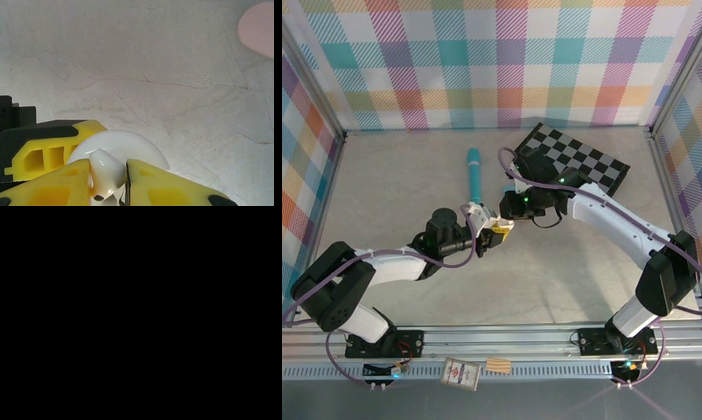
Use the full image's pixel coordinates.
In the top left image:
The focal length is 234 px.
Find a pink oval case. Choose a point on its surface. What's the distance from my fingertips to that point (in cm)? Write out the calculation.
Where the fingertips would meet: pixel (108, 172), depth ≈ 9.3 cm
Pink oval case: pixel (271, 31), depth ≈ 19.2 cm
Ahead = object depth - fingertip depth = 19.2 - 9.3 = 9.9 cm
Right of the fingertips ≈ 13.7 cm
Down from the fingertips ≈ -7.9 cm
Total distance = √(ahead² + right² + down²) = √(9.9² + 13.7² + (-7.9)²) = 18.7 cm
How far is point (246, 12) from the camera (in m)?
0.199
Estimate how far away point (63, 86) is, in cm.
31.7
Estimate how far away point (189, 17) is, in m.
0.241
